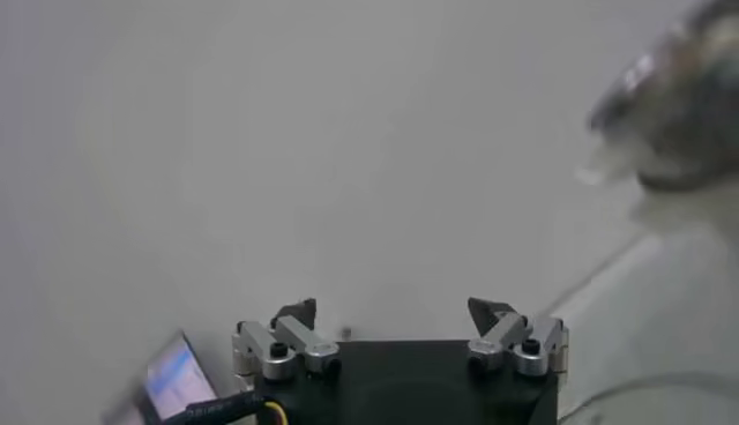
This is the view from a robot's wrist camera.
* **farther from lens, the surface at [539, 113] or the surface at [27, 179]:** The surface at [27, 179].
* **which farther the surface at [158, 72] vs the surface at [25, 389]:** The surface at [25, 389].
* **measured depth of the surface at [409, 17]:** 637 mm.
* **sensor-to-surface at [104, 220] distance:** 876 mm.
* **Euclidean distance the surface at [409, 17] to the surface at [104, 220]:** 805 mm.
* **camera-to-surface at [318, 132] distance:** 712 mm.
